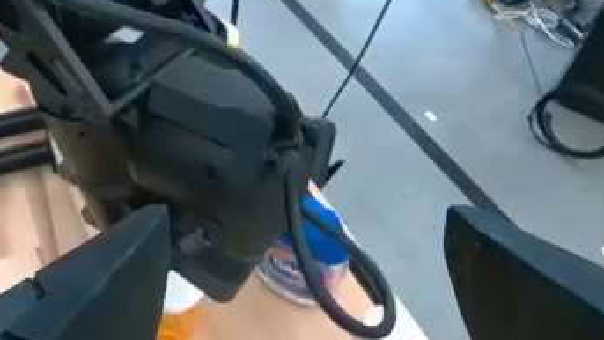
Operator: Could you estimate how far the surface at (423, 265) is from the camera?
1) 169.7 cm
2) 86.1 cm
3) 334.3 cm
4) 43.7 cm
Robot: 1) 169.7 cm
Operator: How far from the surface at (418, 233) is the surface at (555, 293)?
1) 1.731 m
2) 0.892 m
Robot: 1) 1.731 m
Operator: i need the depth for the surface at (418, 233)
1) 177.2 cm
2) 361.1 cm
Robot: 1) 177.2 cm
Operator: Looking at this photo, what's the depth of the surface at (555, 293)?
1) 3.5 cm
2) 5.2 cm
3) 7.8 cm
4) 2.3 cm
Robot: 3) 7.8 cm
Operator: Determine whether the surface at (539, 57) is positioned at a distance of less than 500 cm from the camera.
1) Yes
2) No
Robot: 1) Yes
